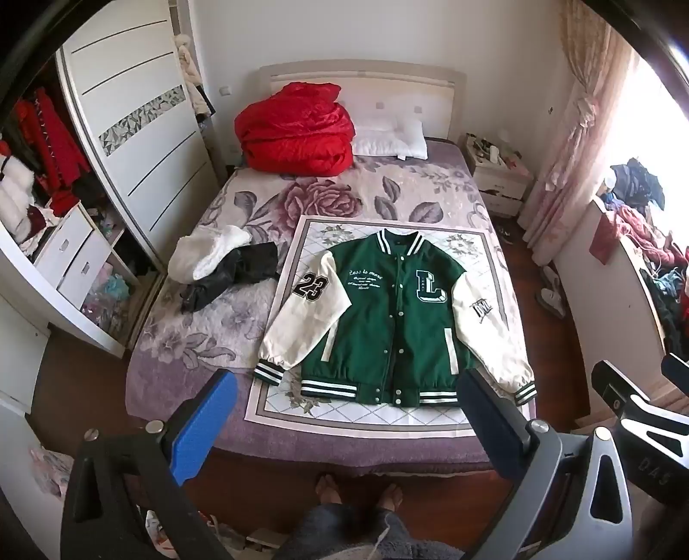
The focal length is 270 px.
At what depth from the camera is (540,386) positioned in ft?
3.912

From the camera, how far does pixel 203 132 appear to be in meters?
1.564

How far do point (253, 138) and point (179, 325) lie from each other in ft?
3.252

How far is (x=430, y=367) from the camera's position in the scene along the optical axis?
77.5cm

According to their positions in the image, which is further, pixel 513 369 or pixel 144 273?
pixel 144 273

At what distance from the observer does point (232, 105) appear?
61.65 inches

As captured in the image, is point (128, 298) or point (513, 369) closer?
point (513, 369)

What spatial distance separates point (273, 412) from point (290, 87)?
1776 millimetres

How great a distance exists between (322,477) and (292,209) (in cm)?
124.4

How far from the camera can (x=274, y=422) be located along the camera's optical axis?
659mm

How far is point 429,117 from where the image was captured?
1479mm

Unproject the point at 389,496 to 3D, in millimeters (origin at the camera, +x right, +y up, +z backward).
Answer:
(175, -916, -904)

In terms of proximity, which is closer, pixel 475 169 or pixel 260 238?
pixel 260 238

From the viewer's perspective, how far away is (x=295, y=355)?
76.2cm

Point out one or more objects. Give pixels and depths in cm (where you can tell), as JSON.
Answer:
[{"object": "wardrobe", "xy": [129, 151]}, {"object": "green varsity jacket", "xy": [388, 319], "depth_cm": 86.9}, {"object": "red quilt", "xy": [293, 134], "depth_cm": 111.8}]

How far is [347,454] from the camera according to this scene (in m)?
0.635

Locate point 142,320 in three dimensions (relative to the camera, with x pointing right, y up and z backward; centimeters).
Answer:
(-137.2, -18.2, -130.8)

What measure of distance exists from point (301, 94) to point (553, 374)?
2355mm
